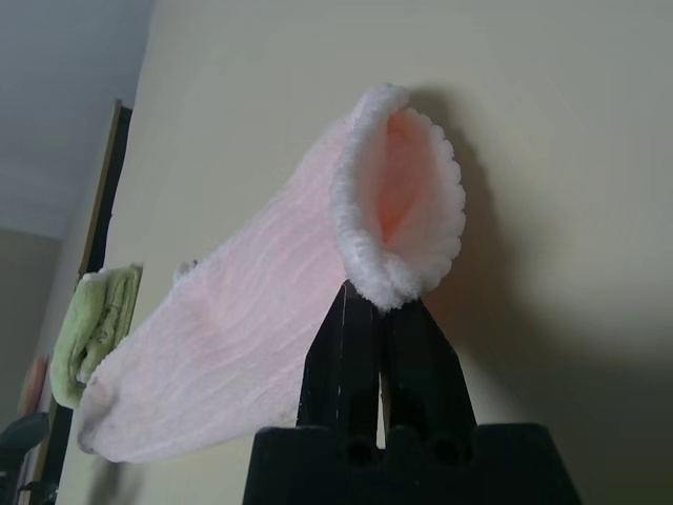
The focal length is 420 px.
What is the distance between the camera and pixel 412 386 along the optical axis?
82 millimetres

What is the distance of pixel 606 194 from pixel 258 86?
27.7 centimetres

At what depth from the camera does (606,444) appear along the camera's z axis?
91mm

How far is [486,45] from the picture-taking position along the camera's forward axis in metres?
0.14

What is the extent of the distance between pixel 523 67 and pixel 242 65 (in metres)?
0.29

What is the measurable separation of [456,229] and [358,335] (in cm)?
5.2

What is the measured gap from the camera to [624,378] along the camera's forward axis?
0.09 meters

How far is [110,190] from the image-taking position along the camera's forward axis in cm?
126.1

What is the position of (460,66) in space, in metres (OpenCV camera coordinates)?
(0.048, -0.069, 0.153)

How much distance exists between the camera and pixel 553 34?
0.12 meters

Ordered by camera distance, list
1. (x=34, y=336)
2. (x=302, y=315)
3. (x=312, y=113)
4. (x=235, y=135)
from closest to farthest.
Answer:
(x=302, y=315) → (x=312, y=113) → (x=235, y=135) → (x=34, y=336)

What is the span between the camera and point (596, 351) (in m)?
0.10

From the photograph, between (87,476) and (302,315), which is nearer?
(302,315)

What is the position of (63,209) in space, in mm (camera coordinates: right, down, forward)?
(-1309, -214, 2022)

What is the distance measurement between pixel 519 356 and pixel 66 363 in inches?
19.55

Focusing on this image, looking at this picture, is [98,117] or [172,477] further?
[98,117]

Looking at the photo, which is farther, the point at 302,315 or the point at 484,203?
the point at 302,315

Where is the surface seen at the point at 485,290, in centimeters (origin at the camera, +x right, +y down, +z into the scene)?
(4.7, 1.1, 12.5)

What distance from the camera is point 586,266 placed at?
0.335 ft

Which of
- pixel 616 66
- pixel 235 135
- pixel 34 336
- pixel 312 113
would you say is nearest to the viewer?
pixel 616 66

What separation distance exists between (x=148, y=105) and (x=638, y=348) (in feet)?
2.82

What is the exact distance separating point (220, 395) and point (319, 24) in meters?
0.23

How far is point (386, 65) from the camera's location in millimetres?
191
